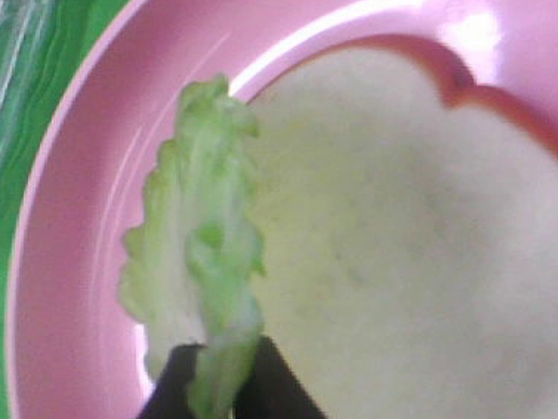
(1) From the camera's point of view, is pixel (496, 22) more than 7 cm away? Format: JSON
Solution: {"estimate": true}
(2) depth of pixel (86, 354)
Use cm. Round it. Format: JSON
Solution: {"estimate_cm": 20}
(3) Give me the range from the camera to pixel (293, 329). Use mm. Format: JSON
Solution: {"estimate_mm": 171}
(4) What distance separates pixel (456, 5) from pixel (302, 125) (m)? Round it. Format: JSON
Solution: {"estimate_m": 0.04}
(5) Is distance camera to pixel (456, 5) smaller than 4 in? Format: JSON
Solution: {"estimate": false}
